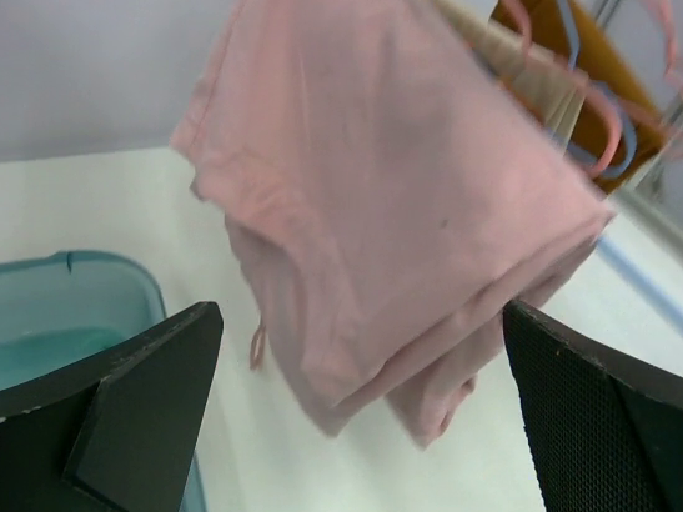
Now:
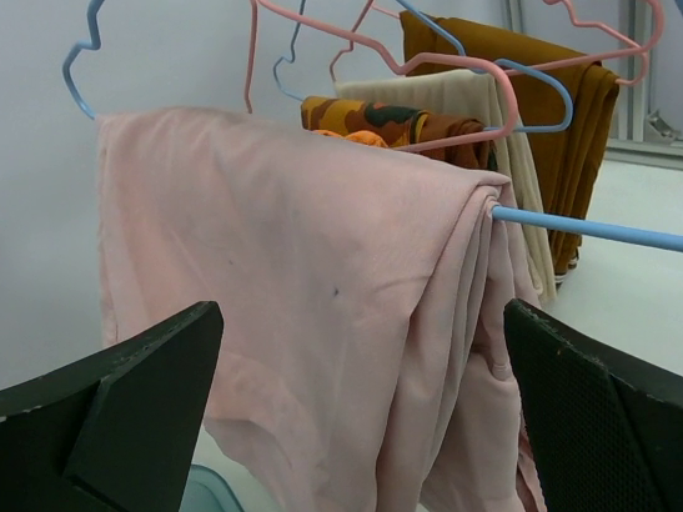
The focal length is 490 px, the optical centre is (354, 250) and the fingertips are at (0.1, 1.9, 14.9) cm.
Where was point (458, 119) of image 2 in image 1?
[528, 102]
